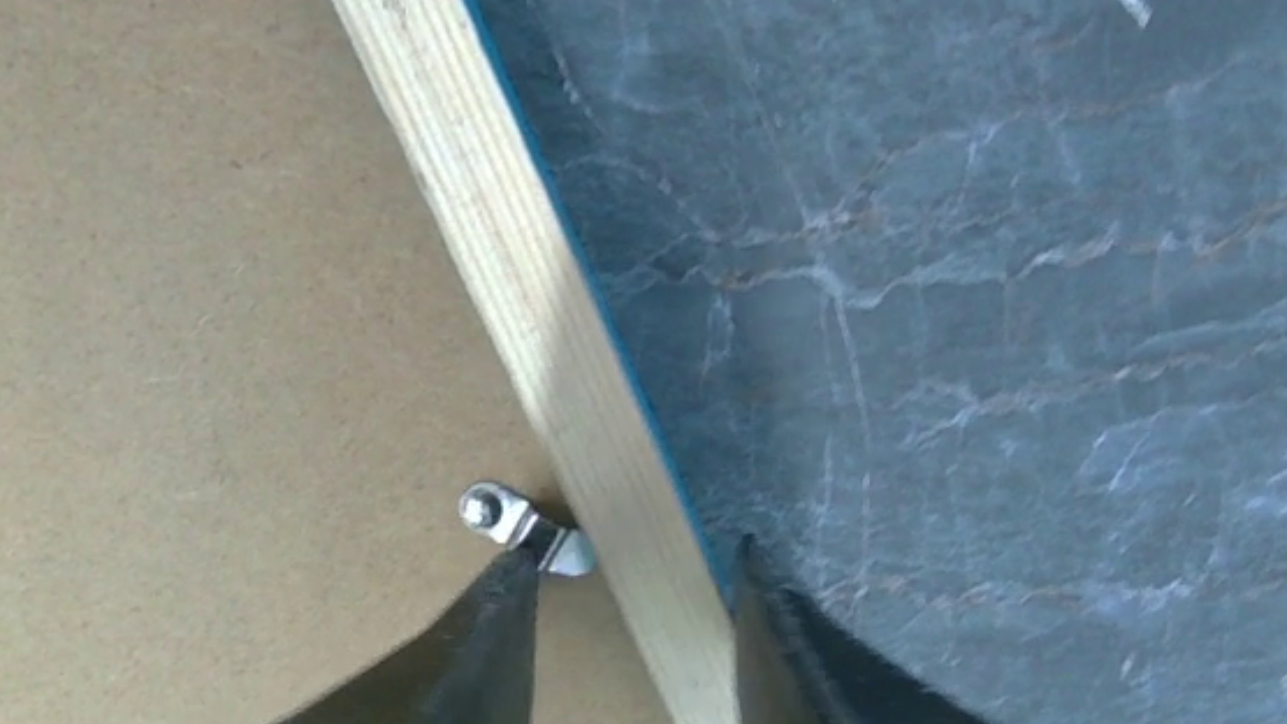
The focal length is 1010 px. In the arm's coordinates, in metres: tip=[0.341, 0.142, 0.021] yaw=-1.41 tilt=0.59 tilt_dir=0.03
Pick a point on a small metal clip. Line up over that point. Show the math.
Small metal clip: pixel (495, 509)
Going straight down, the gripper lands at: (630, 551)
Offset right in the image ≈ -0.021 m
Offset up in the image ≈ 0.006 m
Image right, in the arm's axes = (cos(yaw), sin(yaw)) = (cos(-1.41), sin(-1.41)) = (0.160, -0.987)
Image up, in the arm's axes = (-sin(yaw), cos(yaw)) = (0.987, 0.160)
Move = offset right × image right + offset up × image up = -0.021 × (0.160, -0.987) + 0.006 × (0.987, 0.160) = (0.003, 0.022) m
Goal = tip + move = (0.341, 0.142) + (0.003, 0.022) = (0.344, 0.164) m
Distance to move = √(0.003² + 0.022²) = 0.022 m
Lined up before the move (within 0.02 m)? 0.022 ≥ 0.02, so no
